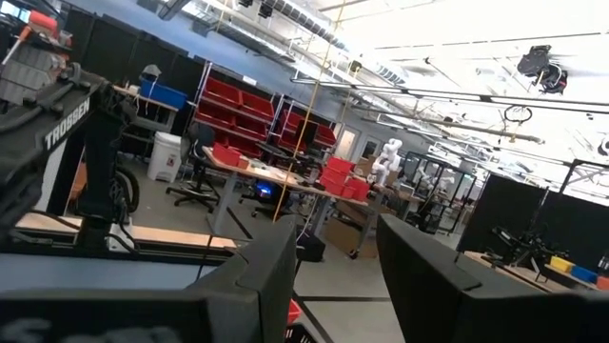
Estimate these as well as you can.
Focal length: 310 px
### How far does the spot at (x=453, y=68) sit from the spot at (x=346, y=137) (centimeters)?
~187.9 centimeters.

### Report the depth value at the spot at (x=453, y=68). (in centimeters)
~433.9 centimeters.

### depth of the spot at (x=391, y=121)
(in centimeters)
~521.9 centimeters.

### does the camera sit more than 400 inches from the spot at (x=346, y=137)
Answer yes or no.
No.

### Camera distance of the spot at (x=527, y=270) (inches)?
~94.8 inches.

